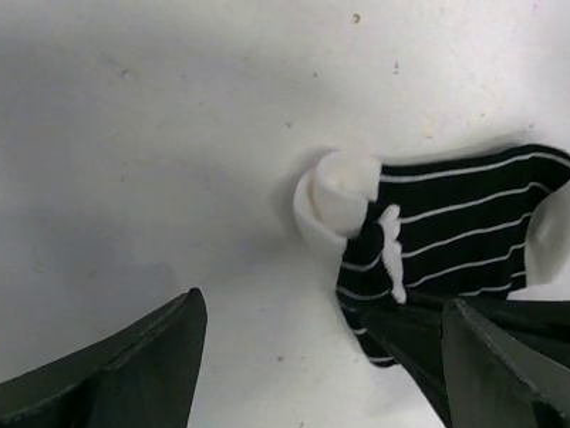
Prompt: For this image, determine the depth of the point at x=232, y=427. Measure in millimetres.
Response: The camera is 215 millimetres from the point at x=232, y=427.

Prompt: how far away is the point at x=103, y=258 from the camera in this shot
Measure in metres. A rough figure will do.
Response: Approximately 0.16 metres.

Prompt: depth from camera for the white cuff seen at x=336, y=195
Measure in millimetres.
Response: 189 millimetres or so.

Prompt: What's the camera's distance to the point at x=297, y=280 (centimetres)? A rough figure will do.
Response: Roughly 21 centimetres.

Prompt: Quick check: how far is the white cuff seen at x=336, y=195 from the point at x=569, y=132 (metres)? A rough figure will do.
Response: Straight line: 0.16 metres.

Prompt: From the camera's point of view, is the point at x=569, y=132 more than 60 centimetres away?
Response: no

